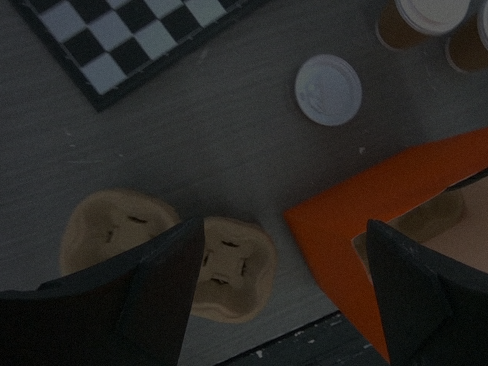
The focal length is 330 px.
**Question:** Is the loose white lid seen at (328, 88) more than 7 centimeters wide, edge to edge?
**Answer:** Yep.

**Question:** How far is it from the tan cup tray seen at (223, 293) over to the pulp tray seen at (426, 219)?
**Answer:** ~26.8 centimeters.

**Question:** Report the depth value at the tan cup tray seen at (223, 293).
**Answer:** ~37.2 centimeters.

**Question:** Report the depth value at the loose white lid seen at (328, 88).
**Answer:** ~43.6 centimeters.

